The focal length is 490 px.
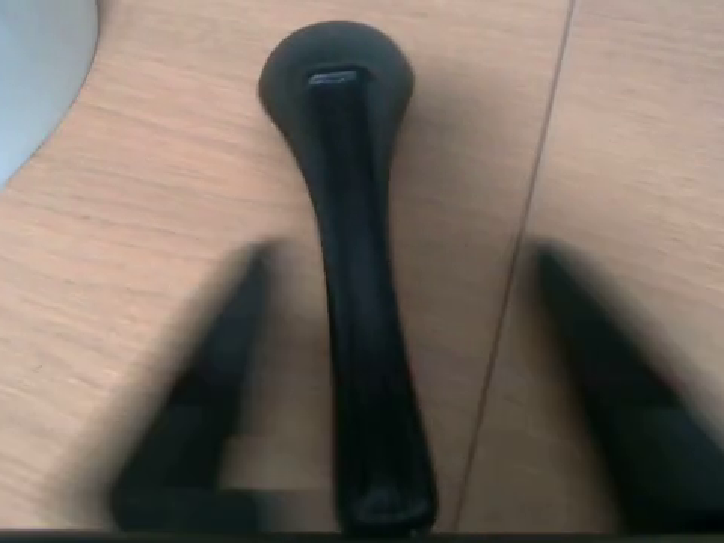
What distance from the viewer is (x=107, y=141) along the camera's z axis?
16.0 centimetres

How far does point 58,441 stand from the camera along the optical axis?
0.422 ft

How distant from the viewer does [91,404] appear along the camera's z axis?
13.1cm

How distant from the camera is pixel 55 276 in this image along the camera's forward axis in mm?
145

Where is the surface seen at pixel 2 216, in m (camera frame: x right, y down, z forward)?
(-0.112, -0.017, 0.153)

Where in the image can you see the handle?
[355, 302]

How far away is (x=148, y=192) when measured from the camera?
0.153m

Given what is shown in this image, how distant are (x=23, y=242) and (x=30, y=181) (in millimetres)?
21

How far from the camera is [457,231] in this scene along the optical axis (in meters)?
0.142

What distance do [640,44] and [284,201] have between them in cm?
12.9

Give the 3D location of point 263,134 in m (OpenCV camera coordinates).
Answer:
(-0.032, -0.044, 0.158)

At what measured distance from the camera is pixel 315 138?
0.132 m

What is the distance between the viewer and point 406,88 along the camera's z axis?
0.146 metres

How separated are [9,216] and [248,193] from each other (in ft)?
0.247

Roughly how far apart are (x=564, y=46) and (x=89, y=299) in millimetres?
170
